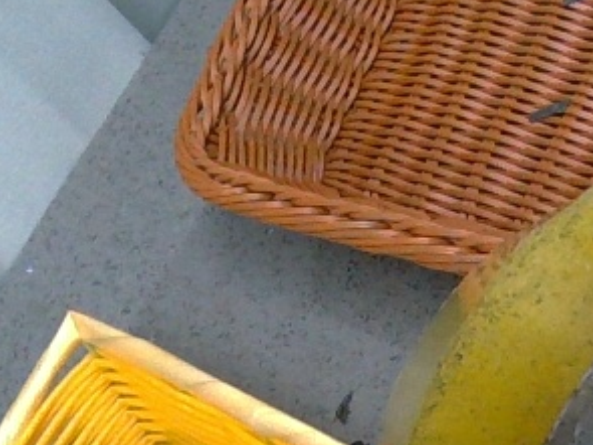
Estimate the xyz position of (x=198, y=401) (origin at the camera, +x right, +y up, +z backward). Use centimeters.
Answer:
(-3.3, -6.0, -26.7)

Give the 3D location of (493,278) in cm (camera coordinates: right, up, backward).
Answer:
(2.1, -0.6, -8.5)

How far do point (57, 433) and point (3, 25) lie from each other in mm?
205

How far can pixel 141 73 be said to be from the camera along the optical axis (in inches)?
18.31

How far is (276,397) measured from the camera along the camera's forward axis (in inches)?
12.72

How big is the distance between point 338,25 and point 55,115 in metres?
0.161

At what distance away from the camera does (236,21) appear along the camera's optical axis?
0.343 m

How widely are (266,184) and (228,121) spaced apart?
0.162 feet

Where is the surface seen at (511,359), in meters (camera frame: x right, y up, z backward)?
(0.022, -0.014, -0.081)

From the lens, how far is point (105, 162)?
1.452 ft

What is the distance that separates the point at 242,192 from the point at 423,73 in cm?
11.0

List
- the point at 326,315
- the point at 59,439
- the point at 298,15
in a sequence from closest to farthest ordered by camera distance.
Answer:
the point at 59,439 < the point at 326,315 < the point at 298,15

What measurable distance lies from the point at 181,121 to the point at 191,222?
0.079m

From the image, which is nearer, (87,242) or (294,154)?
(294,154)

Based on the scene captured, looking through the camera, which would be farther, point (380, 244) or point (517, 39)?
point (517, 39)

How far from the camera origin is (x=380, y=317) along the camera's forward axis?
0.320 metres

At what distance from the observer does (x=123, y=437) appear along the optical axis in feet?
1.032

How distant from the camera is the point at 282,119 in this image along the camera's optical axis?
0.348m

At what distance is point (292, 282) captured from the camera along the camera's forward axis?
349 millimetres

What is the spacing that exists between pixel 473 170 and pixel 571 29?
0.241 feet

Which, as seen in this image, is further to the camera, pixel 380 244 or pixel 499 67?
pixel 499 67

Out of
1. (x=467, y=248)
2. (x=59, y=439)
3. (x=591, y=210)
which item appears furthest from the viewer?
(x=59, y=439)

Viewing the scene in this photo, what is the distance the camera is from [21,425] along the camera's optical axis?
29.8 centimetres
